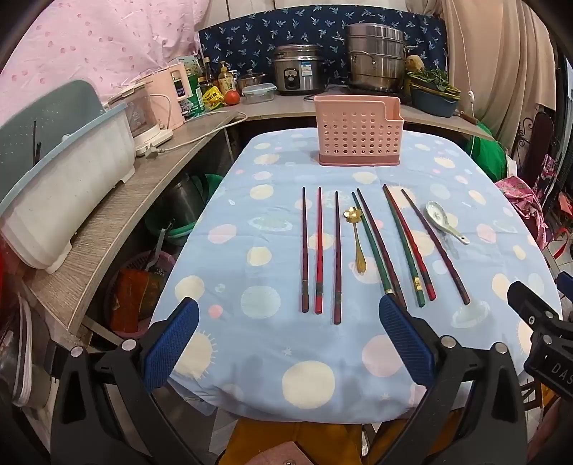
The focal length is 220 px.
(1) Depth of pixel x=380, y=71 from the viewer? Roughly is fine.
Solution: about 67 cm
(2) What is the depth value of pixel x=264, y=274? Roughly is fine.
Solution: about 28 cm
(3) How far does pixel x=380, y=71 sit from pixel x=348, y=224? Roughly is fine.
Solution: about 79 cm
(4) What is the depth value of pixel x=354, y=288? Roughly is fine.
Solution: about 25 cm
